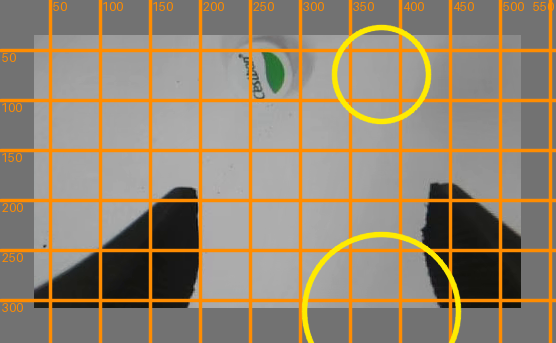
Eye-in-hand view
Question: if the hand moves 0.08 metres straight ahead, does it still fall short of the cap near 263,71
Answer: yes

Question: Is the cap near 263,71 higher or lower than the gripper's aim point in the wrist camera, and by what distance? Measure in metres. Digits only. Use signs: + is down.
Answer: -0.010

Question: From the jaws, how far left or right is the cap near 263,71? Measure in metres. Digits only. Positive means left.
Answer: 0.021

